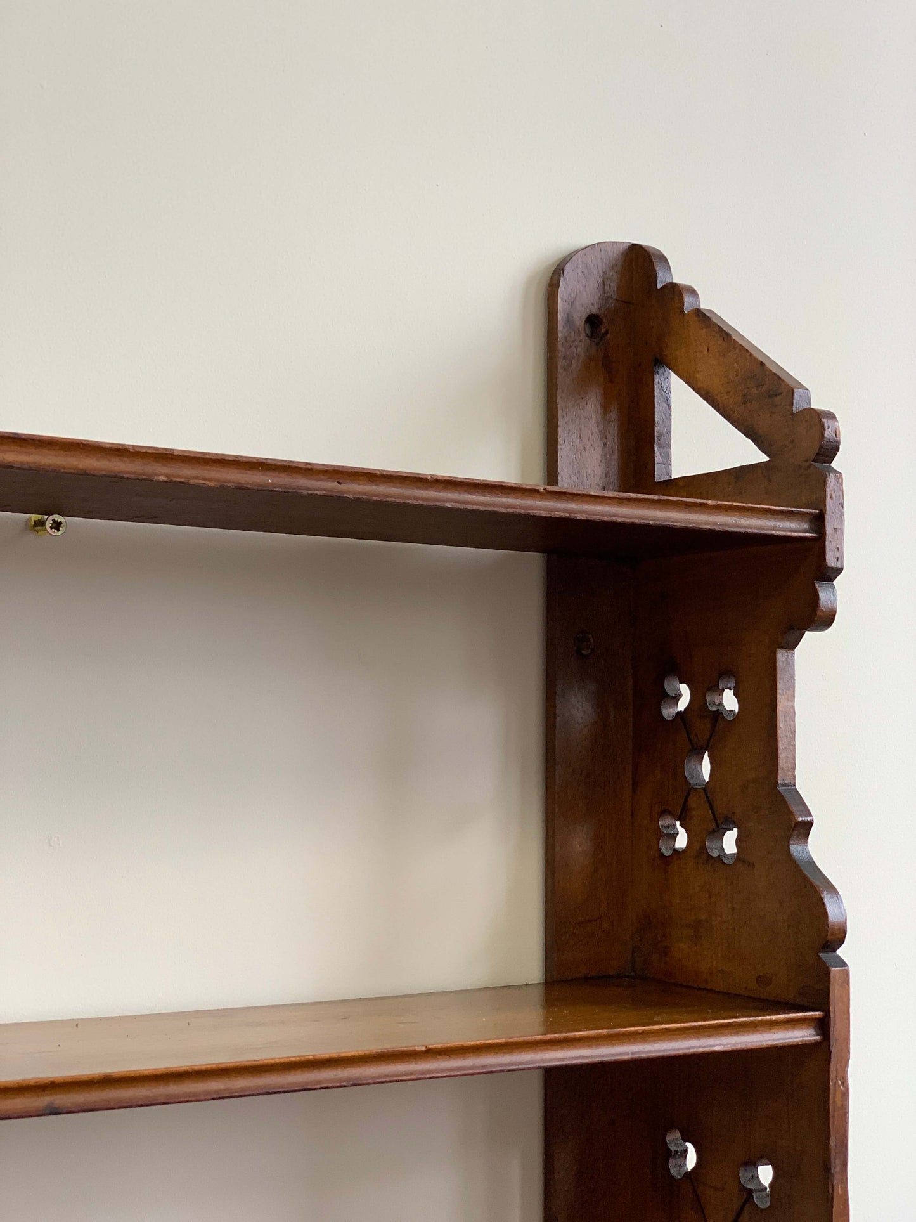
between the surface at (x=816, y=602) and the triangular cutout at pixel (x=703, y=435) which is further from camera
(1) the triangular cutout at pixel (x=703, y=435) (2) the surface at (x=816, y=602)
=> 1
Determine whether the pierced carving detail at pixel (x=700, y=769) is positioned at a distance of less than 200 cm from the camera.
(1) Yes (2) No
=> 1
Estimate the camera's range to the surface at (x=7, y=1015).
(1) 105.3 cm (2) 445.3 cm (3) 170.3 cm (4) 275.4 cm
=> 1
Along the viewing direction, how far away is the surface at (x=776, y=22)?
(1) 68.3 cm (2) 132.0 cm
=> 2
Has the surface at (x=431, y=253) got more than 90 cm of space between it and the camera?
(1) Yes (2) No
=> 1
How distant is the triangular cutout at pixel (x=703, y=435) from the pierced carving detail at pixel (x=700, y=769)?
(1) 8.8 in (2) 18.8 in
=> 1
